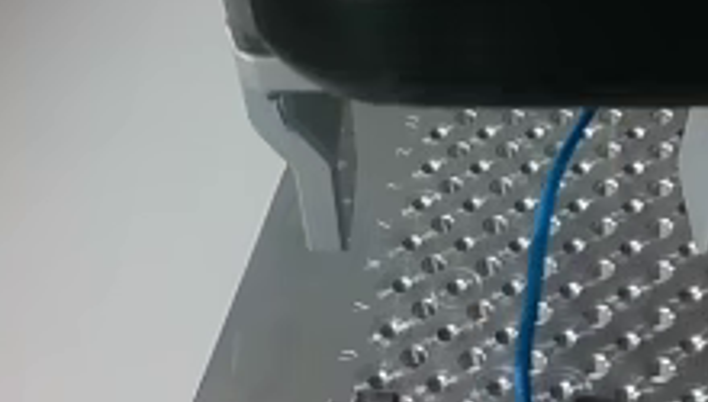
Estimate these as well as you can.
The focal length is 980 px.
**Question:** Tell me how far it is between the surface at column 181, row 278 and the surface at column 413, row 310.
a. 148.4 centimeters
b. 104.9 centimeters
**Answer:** b. 104.9 centimeters

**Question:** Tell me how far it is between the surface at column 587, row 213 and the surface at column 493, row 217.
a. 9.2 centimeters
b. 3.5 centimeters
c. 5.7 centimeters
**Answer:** b. 3.5 centimeters

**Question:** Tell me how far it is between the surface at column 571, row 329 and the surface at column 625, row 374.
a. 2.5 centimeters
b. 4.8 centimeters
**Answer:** a. 2.5 centimeters

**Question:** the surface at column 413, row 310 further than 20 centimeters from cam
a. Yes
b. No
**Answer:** a. Yes

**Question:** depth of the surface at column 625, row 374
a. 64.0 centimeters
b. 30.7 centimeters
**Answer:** b. 30.7 centimeters

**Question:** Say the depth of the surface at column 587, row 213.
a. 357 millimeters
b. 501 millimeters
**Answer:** a. 357 millimeters

